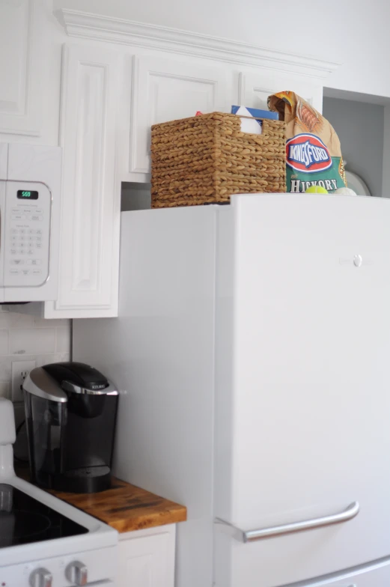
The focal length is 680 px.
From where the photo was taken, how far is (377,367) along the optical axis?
69.1 inches

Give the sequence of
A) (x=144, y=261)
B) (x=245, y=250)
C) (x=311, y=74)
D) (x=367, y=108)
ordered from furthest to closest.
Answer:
(x=367, y=108)
(x=311, y=74)
(x=144, y=261)
(x=245, y=250)

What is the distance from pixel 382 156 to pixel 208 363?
1.74 metres

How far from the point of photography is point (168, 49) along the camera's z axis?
1979 millimetres

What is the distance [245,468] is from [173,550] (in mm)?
343

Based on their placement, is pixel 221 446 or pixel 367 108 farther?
pixel 367 108

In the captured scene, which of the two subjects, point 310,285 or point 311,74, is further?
point 311,74

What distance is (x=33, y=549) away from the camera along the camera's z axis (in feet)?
4.69

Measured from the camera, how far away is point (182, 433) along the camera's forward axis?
1.71 metres

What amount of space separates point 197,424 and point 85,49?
1062 mm

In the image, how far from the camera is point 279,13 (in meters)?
2.36

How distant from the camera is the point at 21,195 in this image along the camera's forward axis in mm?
1697

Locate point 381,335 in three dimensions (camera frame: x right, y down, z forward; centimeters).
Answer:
(48, 11, 176)

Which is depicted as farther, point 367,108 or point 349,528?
point 367,108

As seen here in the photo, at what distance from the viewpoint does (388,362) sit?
1.77 metres

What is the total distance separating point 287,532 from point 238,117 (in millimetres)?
1040

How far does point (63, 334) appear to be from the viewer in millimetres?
2203

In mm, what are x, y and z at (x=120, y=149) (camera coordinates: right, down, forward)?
(-214, -411, 1931)

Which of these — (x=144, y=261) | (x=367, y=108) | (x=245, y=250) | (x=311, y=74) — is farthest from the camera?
(x=367, y=108)

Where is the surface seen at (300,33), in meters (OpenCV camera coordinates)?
(0.38, -0.93, 2.41)

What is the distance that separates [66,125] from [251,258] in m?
0.66

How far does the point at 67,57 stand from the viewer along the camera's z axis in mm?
1841

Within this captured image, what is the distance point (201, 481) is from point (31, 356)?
783mm
